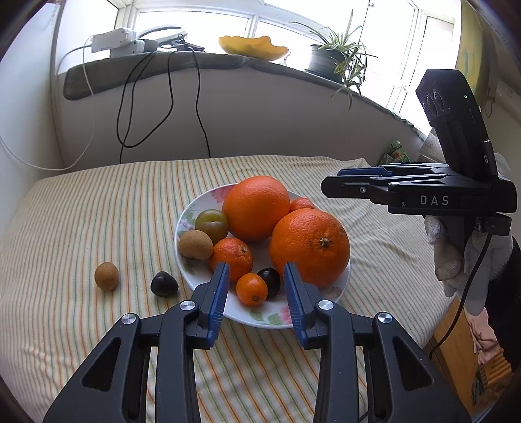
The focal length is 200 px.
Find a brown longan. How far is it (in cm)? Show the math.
Position in the image: (195, 244)
Edges: (193, 258), (198, 230)
Apparent span = √((198 - 193)² + (258 - 230)²) = 28 px
Real span ≈ 2.3 cm
Depth = focal length × real span / apparent span = 200 × 2.3 / 28 = 16.4 cm
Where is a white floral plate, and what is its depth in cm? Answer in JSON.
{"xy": [199, 277], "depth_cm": 15.2}
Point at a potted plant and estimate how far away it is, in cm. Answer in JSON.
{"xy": [329, 59], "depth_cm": 43.3}
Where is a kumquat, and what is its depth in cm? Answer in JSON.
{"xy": [251, 289], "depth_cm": 14.2}
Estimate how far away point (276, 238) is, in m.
0.168
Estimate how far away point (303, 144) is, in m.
0.580
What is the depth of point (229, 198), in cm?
19.5
